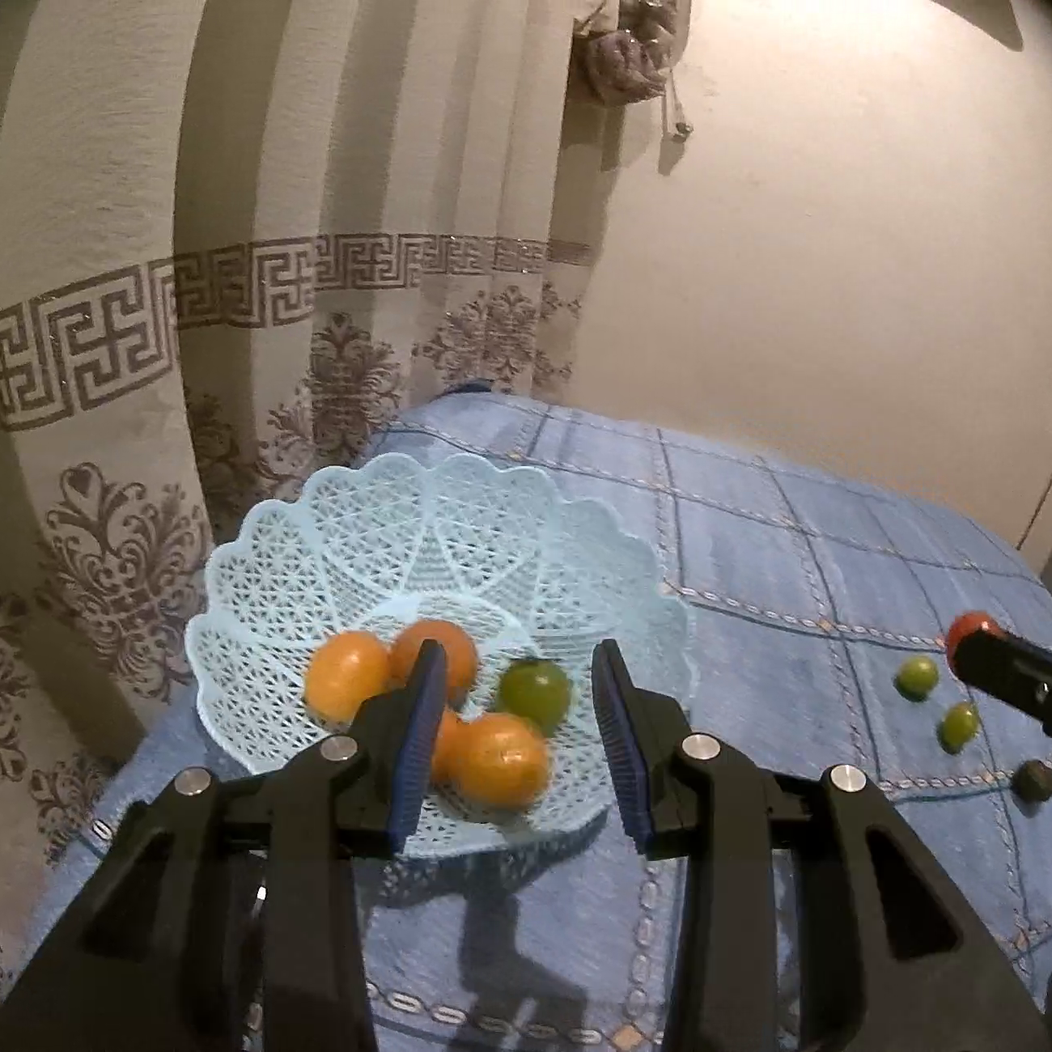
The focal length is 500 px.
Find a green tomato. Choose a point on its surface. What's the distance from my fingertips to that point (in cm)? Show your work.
Where the fingertips would meet: pixel (516, 661), depth ~ 13.1 cm
Green tomato: pixel (532, 688), depth ~ 19.9 cm
Ahead = object depth - fingertip depth = 19.9 - 13.1 = 6.8 cm
Right of the fingertips ~ 0.6 cm
Down from the fingertips ~ 3.0 cm
Distance = sqrt(ahead**2 + right**2 + down**2) = sqrt(6.8**2 + 0.6**2 + 3.0**2) = 7.5 cm
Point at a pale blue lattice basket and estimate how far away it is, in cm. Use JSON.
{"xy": [392, 542], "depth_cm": 27.9}
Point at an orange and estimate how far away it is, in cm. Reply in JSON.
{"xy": [348, 670], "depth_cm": 19.2}
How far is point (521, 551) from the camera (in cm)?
28.6
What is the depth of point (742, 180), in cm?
81.0
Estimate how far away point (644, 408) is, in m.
1.153
